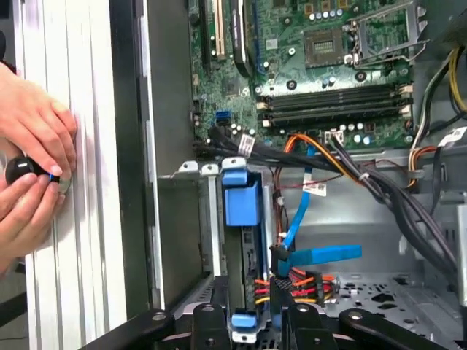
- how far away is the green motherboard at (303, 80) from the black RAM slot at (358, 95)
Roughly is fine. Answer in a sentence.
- A straight line from the black RAM slot at (358, 95) to the green motherboard at (303, 80) would be 63 mm long.
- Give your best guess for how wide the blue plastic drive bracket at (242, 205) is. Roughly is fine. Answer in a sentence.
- The width across the blue plastic drive bracket at (242, 205) works out to 25 mm.
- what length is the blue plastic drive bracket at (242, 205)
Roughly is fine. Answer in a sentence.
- At its longest, the blue plastic drive bracket at (242, 205) measures roughly 39 mm.
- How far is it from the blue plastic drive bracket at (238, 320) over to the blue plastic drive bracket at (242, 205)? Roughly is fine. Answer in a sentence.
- The vector from the blue plastic drive bracket at (238, 320) to the blue plastic drive bracket at (242, 205) has a length of 80 mm.
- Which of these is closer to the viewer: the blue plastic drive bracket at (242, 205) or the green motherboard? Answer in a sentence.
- In the comparison between the blue plastic drive bracket at (242, 205) and the green motherboard, the closer to the camera is the blue plastic drive bracket.
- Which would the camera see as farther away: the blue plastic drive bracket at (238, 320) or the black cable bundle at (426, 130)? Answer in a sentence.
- Of the blue plastic drive bracket at (238, 320) and the black cable bundle at (426, 130), the one with the larger depth is the black cable bundle.
